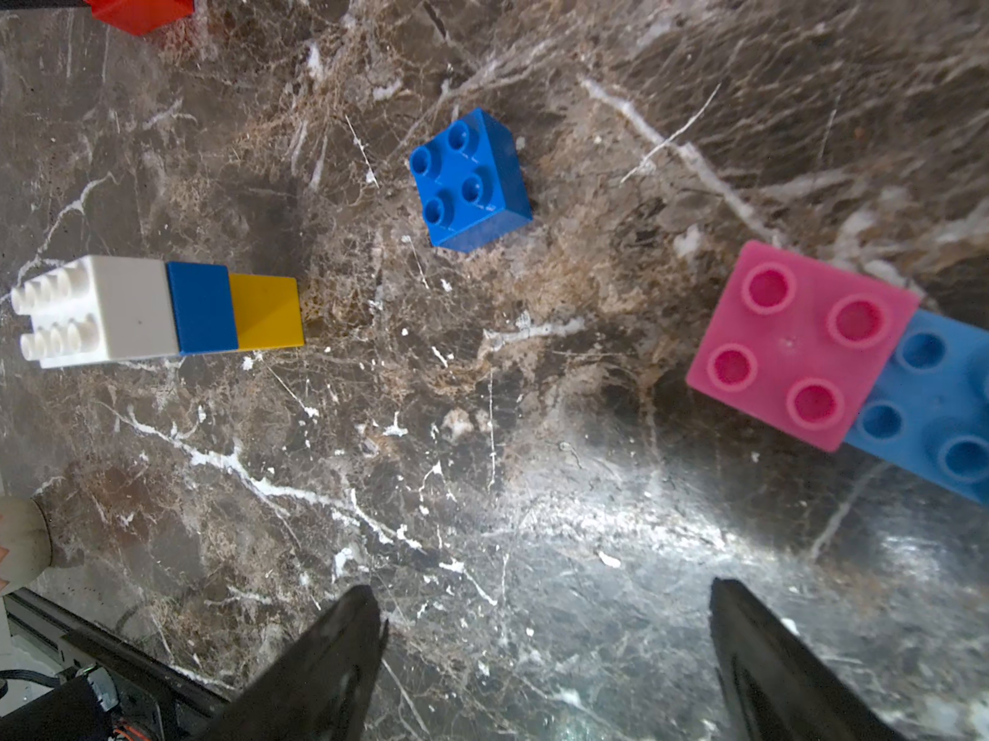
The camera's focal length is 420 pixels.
The axial distance from the jaws to the longer light blue brick at x=981, y=418 is 0.5 in.
In the plane perpendicular to the gripper's axis, the tool must move to align with the pink brick at x=802, y=344 by 2.0 in right and 2.2 in up.
Per the wrist feed, pointing the jaws at the longer light blue brick at x=981, y=418 needs a move up.
Measured against the claw, the longer light blue brick at x=981, y=418 lies right.
The fingertips would draw level with the pink brick at x=802, y=344 after a forward move of 0.6 in.
